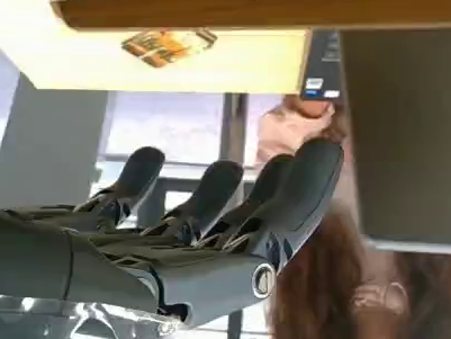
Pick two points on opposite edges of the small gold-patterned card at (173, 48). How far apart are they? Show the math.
Physical span ≈ 9.6 cm
Edges: (125, 51), (212, 46)
Span in pixels = √((212 − 125)² + (51 − 46)²) = 87 px
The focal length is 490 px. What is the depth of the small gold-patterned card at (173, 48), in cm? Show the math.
Depth = focal length × physical span ÷ span in pixels = 490 × 9.6 ÷ 87 = 54.1 cm
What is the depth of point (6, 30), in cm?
51.0
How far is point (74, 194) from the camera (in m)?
1.003
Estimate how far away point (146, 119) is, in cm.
276.9
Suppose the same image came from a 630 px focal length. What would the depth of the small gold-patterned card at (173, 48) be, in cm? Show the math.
Depth = focal length × physical span ÷ span in pixels = 630 × 9.6 ÷ 87 = 69.5 cm
